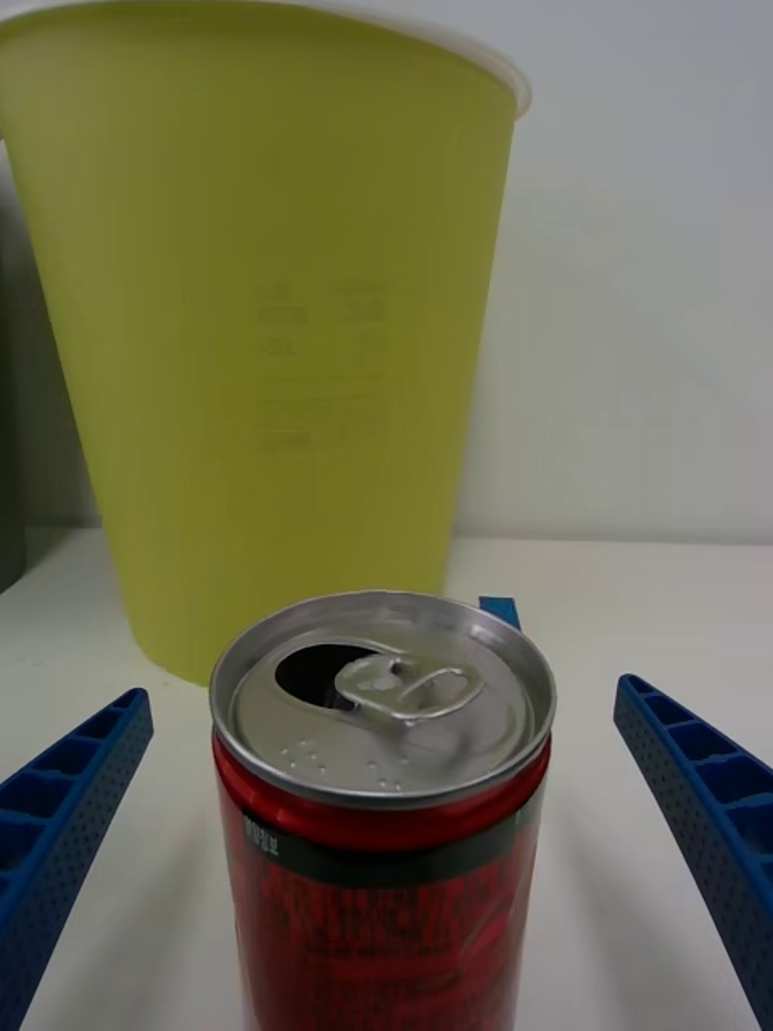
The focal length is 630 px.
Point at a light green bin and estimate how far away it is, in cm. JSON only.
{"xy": [274, 322], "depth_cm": 20.6}
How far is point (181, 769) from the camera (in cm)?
22.2
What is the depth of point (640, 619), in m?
0.33
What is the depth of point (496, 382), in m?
0.39
